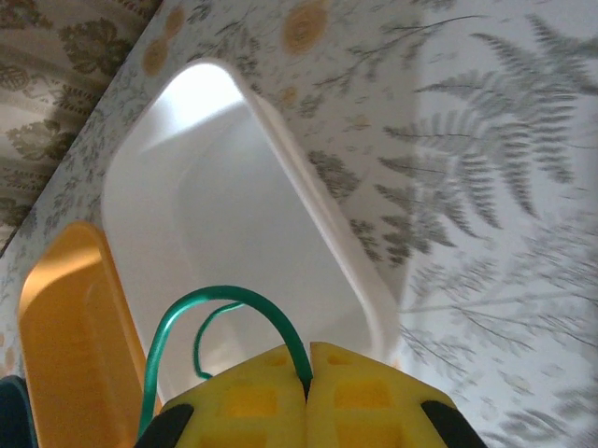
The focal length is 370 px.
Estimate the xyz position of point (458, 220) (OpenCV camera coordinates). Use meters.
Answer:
(0.090, -0.002, 0.208)

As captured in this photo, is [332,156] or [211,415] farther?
[332,156]

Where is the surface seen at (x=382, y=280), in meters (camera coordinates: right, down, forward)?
(0.051, 0.036, 0.229)

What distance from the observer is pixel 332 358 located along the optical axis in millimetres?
81

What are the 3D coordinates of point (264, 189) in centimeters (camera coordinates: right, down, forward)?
(-2.8, -2.7, 28.1)

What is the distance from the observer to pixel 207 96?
0.884 feet

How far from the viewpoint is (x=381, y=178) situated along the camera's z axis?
0.769 feet

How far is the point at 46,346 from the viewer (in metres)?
0.352

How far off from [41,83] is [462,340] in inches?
18.50

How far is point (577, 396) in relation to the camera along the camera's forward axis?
17.4 cm

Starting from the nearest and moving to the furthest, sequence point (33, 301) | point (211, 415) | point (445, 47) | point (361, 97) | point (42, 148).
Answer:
point (211, 415)
point (445, 47)
point (361, 97)
point (33, 301)
point (42, 148)

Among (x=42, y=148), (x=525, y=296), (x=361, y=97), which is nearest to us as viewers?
(x=525, y=296)

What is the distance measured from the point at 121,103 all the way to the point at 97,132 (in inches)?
2.01

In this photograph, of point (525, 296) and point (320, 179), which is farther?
point (320, 179)

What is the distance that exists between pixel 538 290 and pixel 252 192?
0.650 ft

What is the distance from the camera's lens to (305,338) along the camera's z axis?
0.253m

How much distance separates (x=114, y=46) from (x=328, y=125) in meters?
0.295

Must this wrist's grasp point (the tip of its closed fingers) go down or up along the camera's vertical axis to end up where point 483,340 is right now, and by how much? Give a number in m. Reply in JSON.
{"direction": "down", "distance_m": 0.028}

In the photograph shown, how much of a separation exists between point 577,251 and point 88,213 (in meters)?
0.453

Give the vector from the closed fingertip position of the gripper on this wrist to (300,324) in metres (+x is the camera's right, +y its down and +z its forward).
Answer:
(-0.002, 0.035, 0.163)

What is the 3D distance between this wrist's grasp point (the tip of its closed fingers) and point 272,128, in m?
0.147

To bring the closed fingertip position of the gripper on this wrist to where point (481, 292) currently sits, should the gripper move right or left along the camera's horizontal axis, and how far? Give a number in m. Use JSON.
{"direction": "right", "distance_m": 0.098}

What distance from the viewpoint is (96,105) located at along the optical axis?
1.451ft

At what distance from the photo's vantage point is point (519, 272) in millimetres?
191

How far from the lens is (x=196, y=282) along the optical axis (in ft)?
1.012

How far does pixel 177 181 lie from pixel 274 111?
12.5 centimetres

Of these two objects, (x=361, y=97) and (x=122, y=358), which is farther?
(x=122, y=358)
